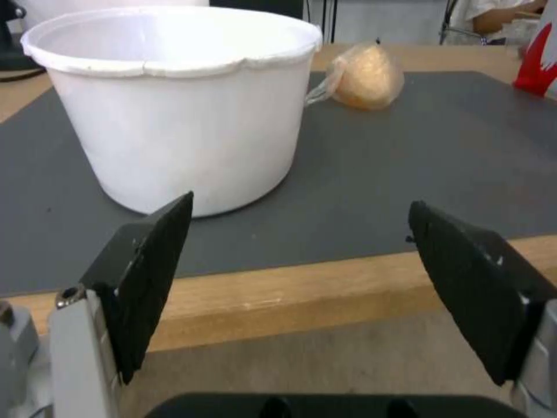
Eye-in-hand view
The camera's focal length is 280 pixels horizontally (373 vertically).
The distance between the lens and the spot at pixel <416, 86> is 19 in.
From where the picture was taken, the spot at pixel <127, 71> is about 6 in away.
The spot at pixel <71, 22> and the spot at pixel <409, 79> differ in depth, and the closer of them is the spot at pixel <71, 22>.
